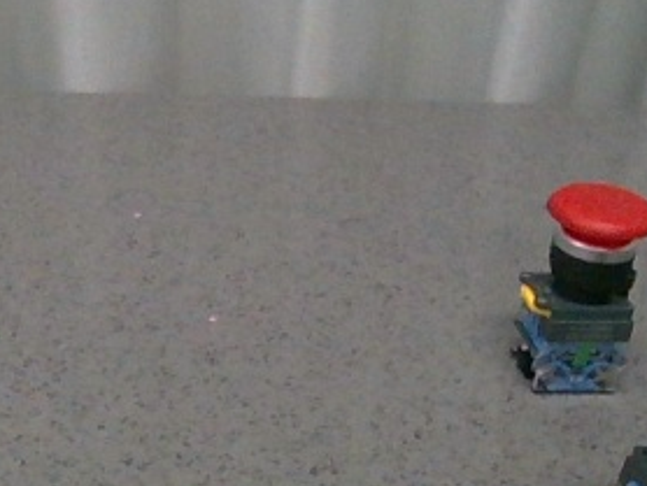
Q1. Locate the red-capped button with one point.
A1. <599, 215>

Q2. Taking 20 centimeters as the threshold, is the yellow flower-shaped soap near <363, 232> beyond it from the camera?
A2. I can't answer that: there isn't a yellow flower-shaped soap in the photo.

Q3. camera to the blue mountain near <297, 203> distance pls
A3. No blue mountain in view, so I can't say.

